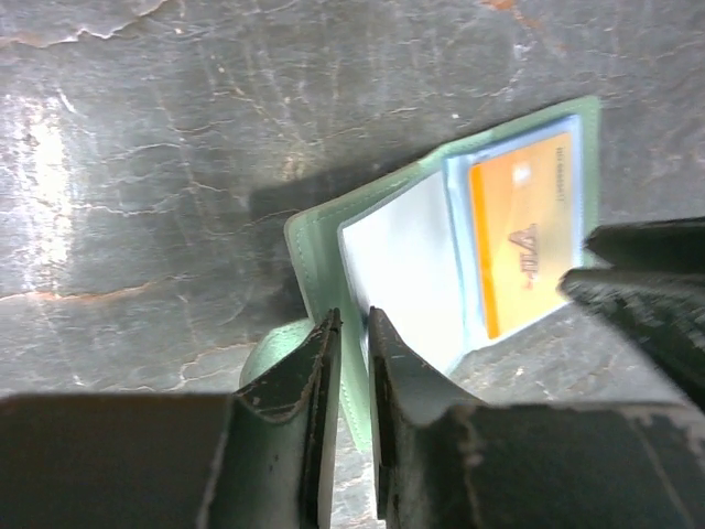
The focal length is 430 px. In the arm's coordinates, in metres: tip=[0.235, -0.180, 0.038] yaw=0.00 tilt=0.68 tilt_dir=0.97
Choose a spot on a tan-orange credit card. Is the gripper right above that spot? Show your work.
Tan-orange credit card: pixel (520, 187)
Where the gripper would land: (332, 302)
Gap right in the image ~ 0.086 m
Gap up in the image ~ 0.040 m
Image right, in the arm's axes = (cos(yaw), sin(yaw)) = (cos(0.00), sin(0.00)) = (1.000, 0.000)
Image up, in the arm's axes = (-sin(yaw), cos(yaw)) = (0.000, 1.000)
Move = gap right * image right + gap up * image up = 0.086 * (1.000, 0.000) + 0.040 * (0.000, 1.000) = (0.086, 0.040) m
New position = tip + move = (0.235, -0.180) + (0.086, 0.040) = (0.321, -0.140) m
Distance to move = sqrt(0.086**2 + 0.040**2) = 0.095 m
Lined up (within 0.02 m)? 0.095 >= 0.02, so no
